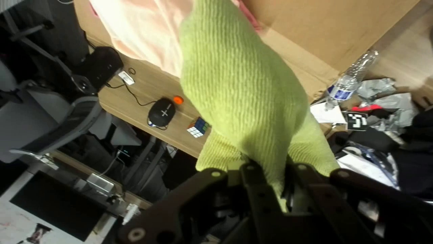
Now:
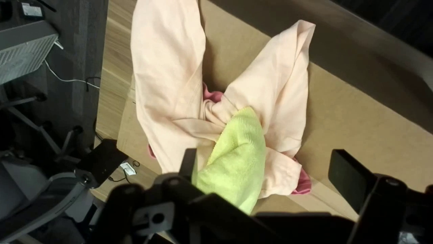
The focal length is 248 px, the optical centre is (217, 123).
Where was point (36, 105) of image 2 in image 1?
[45, 34]
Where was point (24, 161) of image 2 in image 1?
[46, 89]
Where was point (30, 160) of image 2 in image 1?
[52, 88]
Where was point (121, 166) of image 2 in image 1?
[119, 75]
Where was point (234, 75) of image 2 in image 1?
out of view
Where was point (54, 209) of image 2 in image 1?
[78, 128]
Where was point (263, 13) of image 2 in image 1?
out of view
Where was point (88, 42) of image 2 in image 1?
out of view
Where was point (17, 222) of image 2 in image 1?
[48, 139]
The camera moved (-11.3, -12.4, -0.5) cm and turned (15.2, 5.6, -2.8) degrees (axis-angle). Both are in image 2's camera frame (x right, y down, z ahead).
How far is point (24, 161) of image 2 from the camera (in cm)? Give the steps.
Same point in image 1: (46, 89)
Lens distortion: small
Without the rotation = (46, 89) rotated by (-15.2, -5.6, 2.8) degrees = (9, 146)
Shift in x = 9 - 24 = -15 px
Pixels from centre = 9 - 217 = -208 px
Depth = (focal length * move right - pixels from centre * move ahead) / shift = (248 * (-11.3) - (-208) * (-0.5)) / (-15) = (-2802.4 - 104) / (-15) = -2906.4 / (-15) = 193.8 cm
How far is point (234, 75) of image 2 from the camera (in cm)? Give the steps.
Same point in image 1: out of view, so can't triangulate
Estimated depth ~ 33.2 cm
